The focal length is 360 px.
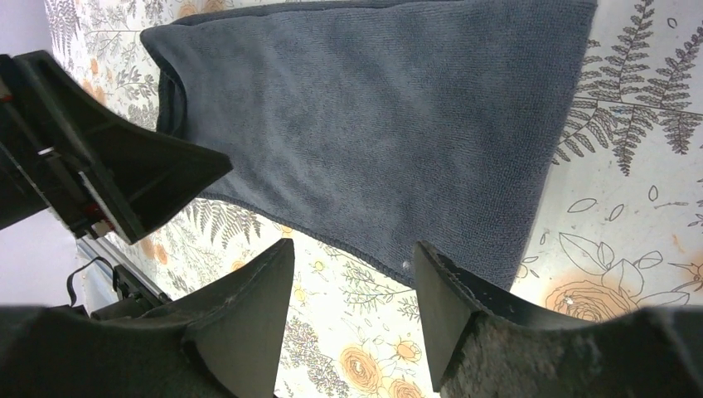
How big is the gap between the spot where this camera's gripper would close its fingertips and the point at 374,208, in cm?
8.0

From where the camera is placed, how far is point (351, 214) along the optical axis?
0.789 ft

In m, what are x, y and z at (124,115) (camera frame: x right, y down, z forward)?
(-0.281, -0.108, 0.436)

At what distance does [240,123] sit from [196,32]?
0.269ft

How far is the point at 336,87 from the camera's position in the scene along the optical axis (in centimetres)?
22.7

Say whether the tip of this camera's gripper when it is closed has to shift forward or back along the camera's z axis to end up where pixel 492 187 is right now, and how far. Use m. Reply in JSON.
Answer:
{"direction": "forward", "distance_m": 0.033}

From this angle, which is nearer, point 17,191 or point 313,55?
point 17,191

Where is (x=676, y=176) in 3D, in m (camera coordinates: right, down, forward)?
(0.131, -0.011, 0.145)

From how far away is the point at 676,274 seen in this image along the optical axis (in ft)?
0.499

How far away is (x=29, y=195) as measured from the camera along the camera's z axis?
187 millimetres

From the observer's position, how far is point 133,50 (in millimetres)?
385

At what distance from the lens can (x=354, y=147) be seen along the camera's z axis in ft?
0.752

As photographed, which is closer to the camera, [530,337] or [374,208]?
[530,337]

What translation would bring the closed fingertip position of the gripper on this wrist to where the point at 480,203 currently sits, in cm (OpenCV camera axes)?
(6.6, -1.7, 3.8)

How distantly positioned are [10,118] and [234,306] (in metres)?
0.168

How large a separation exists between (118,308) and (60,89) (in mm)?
423

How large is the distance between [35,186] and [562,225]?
260mm

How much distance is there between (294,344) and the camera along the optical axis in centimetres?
33.0

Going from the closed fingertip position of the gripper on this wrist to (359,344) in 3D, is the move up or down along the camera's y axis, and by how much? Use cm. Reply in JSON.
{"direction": "down", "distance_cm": 9.2}

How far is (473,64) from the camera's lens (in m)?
0.175

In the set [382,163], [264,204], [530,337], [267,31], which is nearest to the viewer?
[530,337]

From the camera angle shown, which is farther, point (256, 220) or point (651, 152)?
point (256, 220)

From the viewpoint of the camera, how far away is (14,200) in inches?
7.18

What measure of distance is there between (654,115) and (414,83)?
10.7 cm

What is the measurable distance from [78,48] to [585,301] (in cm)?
62.3

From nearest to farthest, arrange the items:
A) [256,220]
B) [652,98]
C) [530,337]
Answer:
[530,337]
[652,98]
[256,220]

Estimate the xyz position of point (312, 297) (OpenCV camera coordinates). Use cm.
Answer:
(-3.6, 7.8, 29.9)
